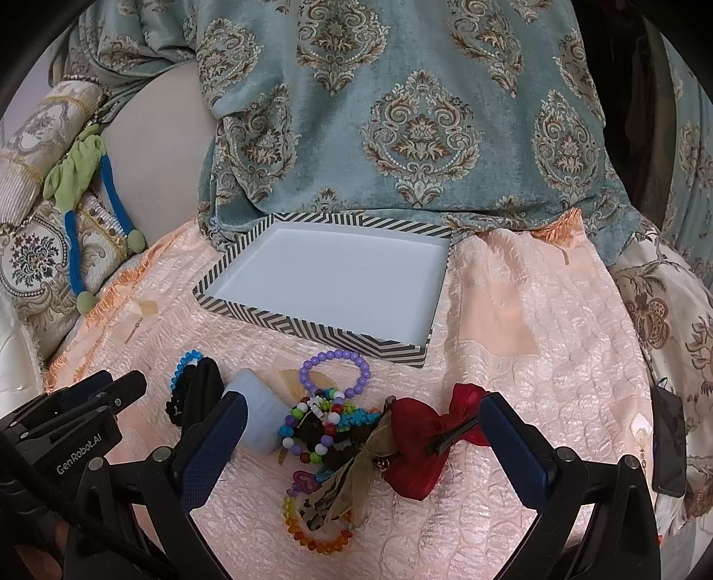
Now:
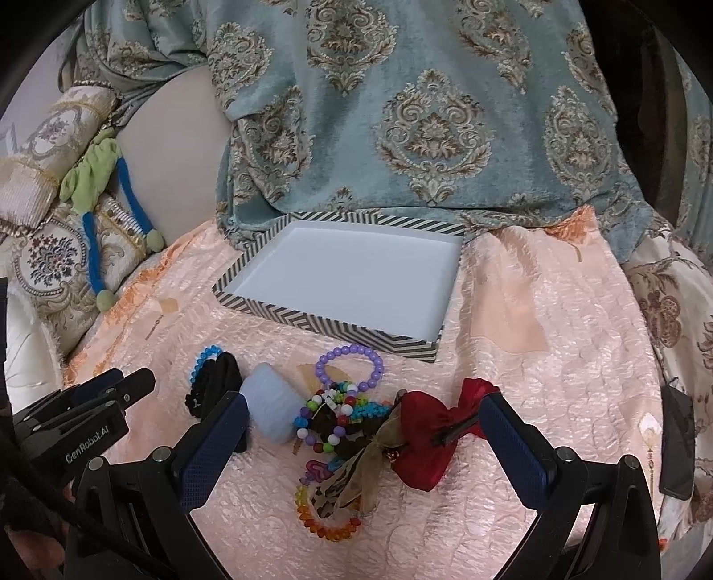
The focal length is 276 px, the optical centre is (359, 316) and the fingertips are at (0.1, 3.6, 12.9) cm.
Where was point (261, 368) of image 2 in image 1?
[243, 374]
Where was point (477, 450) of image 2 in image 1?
[470, 457]
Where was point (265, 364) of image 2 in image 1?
[247, 370]
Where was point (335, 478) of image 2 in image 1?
[325, 490]
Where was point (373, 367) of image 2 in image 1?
[359, 373]
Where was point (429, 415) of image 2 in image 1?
[421, 422]
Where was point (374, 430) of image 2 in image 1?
[364, 438]
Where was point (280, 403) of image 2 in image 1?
[264, 410]
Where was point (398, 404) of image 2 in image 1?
[387, 411]
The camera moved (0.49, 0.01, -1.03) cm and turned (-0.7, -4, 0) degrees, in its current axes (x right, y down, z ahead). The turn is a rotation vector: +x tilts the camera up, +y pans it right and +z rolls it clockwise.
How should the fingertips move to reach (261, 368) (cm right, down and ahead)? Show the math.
Match in image 1: (243, 374)
Lens distortion: small
Without the rotation = (243, 374) rotated by (0.7, 4, 0) degrees = (265, 369)
Shift in x = 265 - 261 = 4 px, too small to triangulate
Depth ≈ 25.4 cm
Right of the camera ≈ -9.6 cm
Down from the camera ≈ 5.1 cm
From the fingertips = (right, down, depth) - fingertips = (-9.6, 5.1, 25.4) - (0.1, 3.6, 12.9) = (-9.7, 1.5, 12.5) cm
Between the fingers? no
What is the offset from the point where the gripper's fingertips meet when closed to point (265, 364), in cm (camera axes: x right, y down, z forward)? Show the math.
Match in image 1: (247, 370)
Lens distortion: small
Without the rotation = (247, 370) rotated by (0.7, 4, 0) degrees = (269, 365)
Shift in x = 269 - 265 = 4 px, too small to triangulate
Depth ≈ 26.0 cm
Right of the camera ≈ -9.3 cm
Down from the camera ≈ 4.7 cm
From the fingertips = (right, down, depth) - fingertips = (-9.3, 4.7, 26.0) - (0.1, 3.6, 12.9) = (-9.4, 1.1, 13.1) cm
Between the fingers? no
